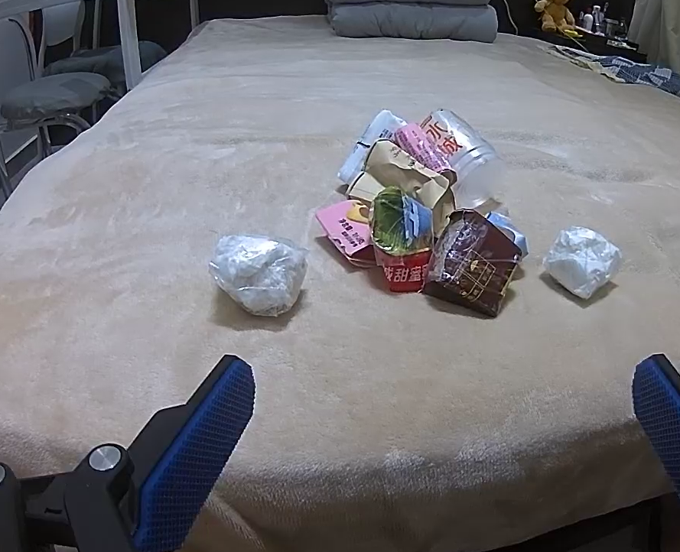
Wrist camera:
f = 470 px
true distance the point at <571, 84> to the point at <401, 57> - 42.2 cm
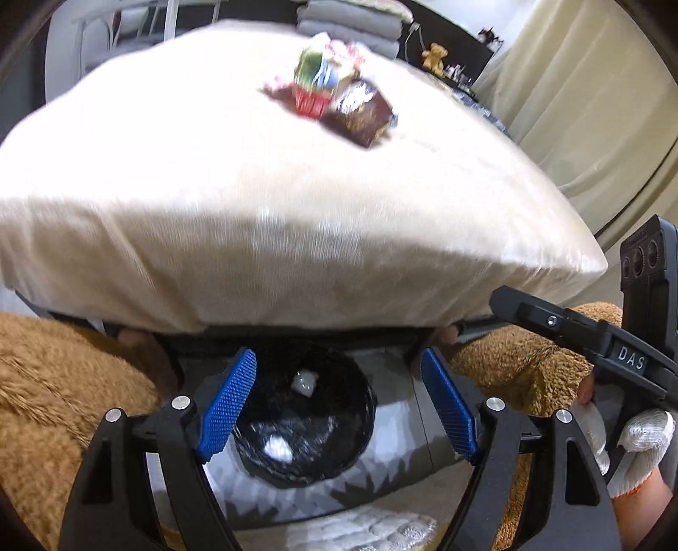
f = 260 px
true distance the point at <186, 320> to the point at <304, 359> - 32.0 cm
